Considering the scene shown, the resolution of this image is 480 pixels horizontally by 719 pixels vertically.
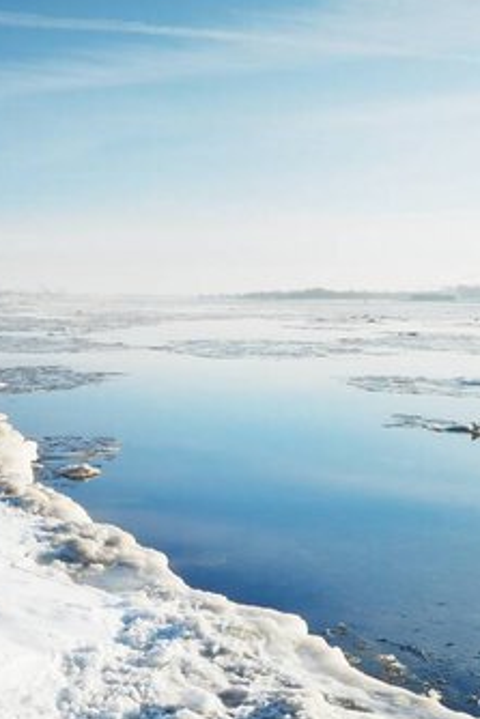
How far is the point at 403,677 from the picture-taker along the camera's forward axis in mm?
7932

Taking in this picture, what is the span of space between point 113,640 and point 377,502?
811cm

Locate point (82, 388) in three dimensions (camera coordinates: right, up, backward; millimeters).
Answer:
(-4930, -923, -27362)

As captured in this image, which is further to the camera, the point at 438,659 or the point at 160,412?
the point at 160,412

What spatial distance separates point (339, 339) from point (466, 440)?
35.6m

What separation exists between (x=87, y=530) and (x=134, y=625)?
2.69m

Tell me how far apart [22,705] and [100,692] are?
598 millimetres

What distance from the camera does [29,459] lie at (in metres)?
15.2

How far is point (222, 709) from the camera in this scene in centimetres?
591

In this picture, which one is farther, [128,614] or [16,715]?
[128,614]

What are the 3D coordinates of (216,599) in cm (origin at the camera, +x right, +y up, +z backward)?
(-23, -218, -816)

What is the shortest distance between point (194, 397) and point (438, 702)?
19002 millimetres

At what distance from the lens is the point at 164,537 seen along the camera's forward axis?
479 inches

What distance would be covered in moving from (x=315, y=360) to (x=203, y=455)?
20356 millimetres

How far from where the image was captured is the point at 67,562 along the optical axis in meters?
8.73

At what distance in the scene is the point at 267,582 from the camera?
10447mm

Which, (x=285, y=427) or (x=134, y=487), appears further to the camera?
(x=285, y=427)

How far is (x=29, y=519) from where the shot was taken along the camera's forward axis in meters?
9.96

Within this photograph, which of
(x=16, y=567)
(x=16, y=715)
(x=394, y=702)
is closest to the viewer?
(x=16, y=715)

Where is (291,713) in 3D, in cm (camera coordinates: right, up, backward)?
(33, -230, -592)

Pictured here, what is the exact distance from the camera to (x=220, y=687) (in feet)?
20.5

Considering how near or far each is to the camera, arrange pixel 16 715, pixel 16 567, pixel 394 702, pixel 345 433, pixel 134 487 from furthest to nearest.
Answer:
pixel 345 433, pixel 134 487, pixel 16 567, pixel 394 702, pixel 16 715

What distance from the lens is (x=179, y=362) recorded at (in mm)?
35908
